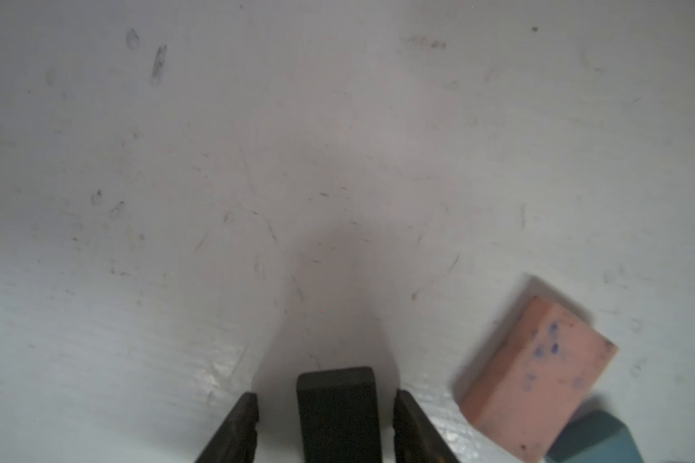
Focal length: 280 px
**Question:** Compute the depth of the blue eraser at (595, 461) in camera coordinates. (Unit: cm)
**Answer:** About 8.6 cm from the camera.

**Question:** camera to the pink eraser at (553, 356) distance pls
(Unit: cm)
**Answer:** It's about 8.3 cm away.

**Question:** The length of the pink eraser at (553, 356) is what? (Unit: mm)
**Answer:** Best guess, 42 mm.

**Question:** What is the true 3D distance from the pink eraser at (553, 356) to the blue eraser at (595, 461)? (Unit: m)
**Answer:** It comes to 0.035 m.

